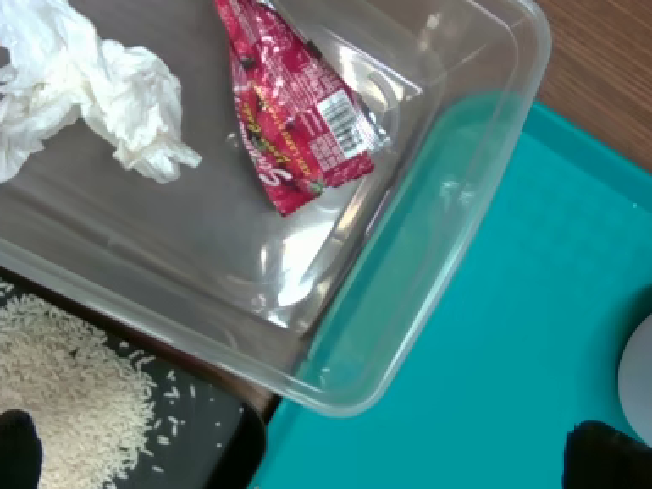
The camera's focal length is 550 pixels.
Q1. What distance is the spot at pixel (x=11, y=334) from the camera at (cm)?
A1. ~28.5 centimeters.

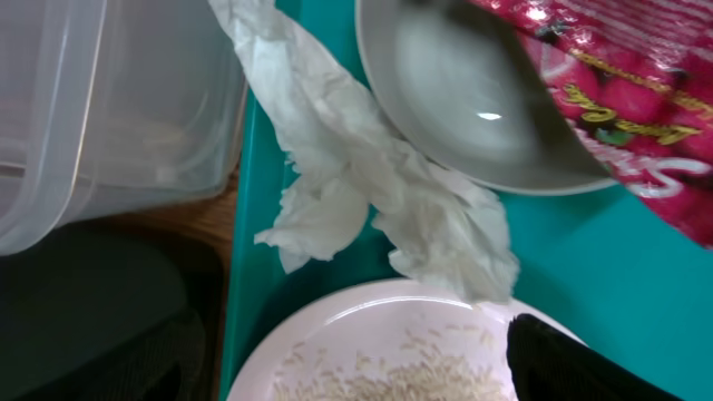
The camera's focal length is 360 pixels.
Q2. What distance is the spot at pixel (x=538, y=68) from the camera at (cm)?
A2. ~12.6 centimeters.

